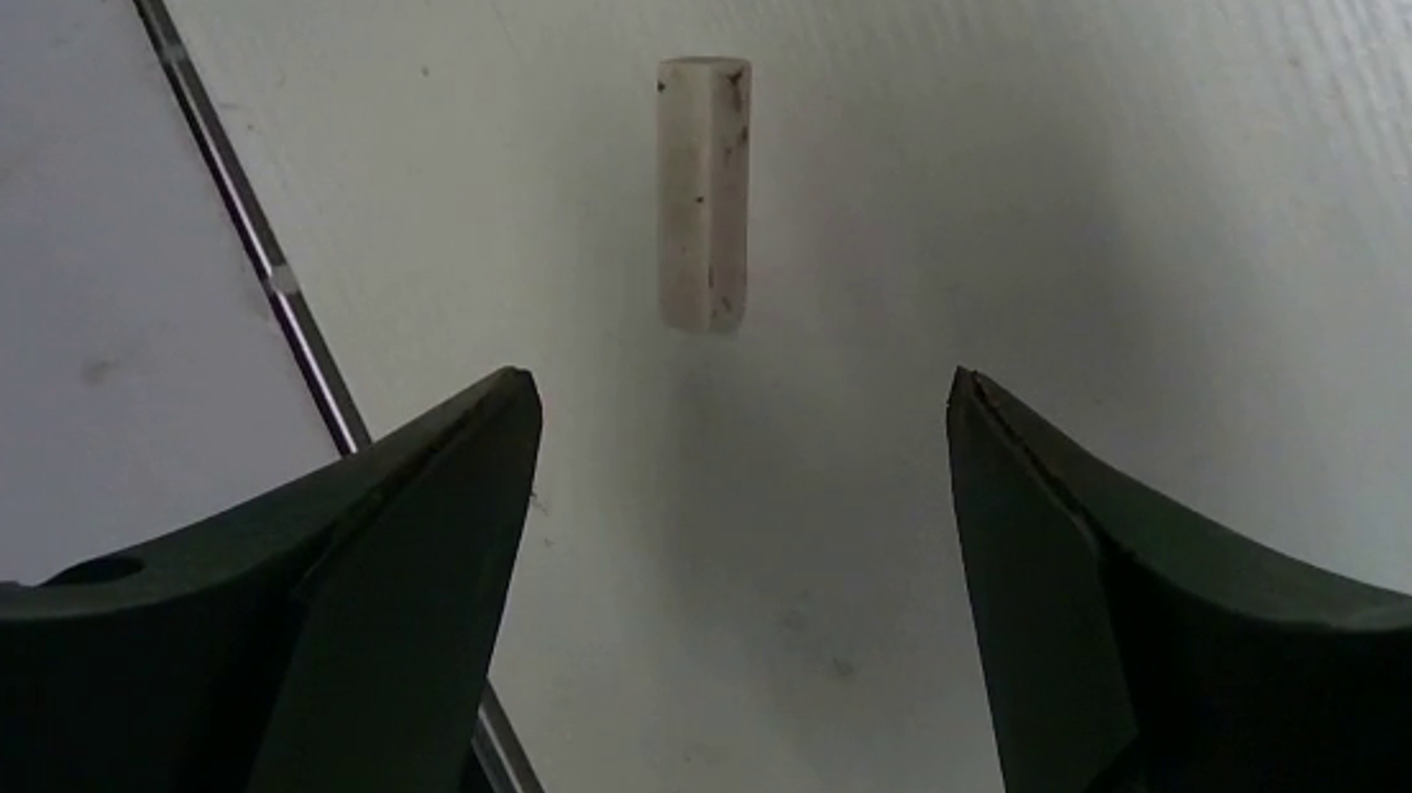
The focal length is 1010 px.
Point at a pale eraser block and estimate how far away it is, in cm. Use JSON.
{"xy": [699, 93], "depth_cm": 19.1}
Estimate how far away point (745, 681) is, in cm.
24.7
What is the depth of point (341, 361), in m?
0.268
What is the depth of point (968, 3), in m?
0.188
